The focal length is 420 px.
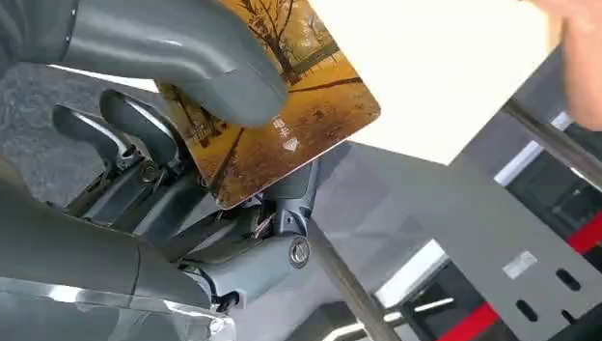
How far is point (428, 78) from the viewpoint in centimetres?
43.5

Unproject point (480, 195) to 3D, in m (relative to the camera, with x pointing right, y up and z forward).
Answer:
(0.441, -0.061, 1.062)

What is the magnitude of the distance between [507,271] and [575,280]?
0.408 ft

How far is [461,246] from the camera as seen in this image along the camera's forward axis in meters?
1.045

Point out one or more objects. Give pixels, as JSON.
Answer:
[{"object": "card", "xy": [322, 99]}]

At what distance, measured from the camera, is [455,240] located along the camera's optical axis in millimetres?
1057

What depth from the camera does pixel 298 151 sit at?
119 millimetres

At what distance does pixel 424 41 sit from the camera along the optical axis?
386 millimetres

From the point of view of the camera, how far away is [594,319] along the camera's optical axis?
0.837 m

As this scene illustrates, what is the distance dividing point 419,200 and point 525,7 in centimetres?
75.4

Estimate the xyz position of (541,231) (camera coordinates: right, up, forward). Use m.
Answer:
(0.525, -0.132, 0.952)

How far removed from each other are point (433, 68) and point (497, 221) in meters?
0.709

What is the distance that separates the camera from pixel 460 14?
15.31 inches

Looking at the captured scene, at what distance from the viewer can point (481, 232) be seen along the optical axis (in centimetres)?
102.8
